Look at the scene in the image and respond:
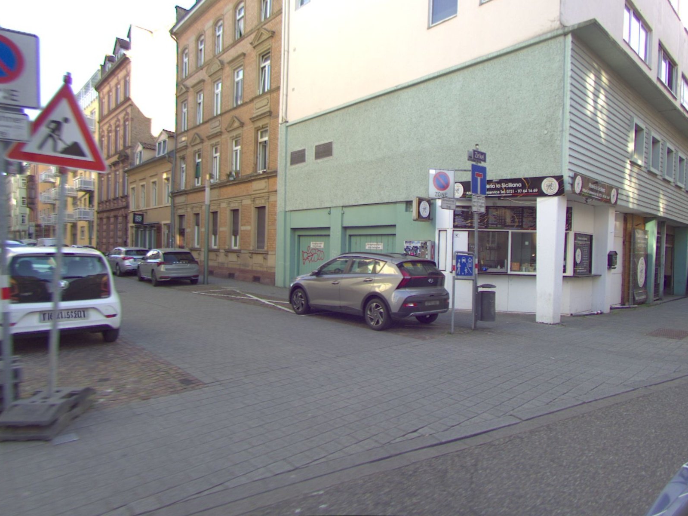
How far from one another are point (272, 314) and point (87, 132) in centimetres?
672

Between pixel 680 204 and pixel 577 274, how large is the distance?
8.56 m

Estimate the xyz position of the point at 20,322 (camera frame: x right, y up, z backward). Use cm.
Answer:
(-437, -83, -586)

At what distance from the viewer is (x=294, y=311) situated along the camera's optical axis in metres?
10.5

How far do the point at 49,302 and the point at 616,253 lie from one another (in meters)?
13.0

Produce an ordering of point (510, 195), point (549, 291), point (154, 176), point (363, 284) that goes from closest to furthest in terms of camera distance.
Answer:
point (363, 284) < point (549, 291) < point (510, 195) < point (154, 176)

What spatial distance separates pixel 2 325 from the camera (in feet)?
19.0

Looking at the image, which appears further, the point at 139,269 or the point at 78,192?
the point at 78,192

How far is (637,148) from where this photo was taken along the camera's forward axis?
40.0 ft

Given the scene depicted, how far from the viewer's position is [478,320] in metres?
9.66

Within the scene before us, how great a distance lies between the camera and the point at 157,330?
7.88 meters

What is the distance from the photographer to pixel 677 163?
15.2 meters

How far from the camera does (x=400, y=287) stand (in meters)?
8.12

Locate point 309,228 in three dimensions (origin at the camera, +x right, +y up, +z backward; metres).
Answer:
(-1.33, 1.08, -16.59)

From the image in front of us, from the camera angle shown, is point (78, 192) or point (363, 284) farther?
point (78, 192)

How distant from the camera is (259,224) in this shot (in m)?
19.2

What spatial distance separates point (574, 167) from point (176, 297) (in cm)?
1138

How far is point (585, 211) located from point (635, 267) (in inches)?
166

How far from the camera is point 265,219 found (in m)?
18.7

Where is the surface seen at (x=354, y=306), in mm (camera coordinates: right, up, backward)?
(221, -964, -8878)

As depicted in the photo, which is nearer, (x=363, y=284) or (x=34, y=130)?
(x=34, y=130)

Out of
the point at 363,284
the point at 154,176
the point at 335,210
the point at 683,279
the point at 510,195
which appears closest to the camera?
the point at 363,284

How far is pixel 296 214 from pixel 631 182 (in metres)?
11.2
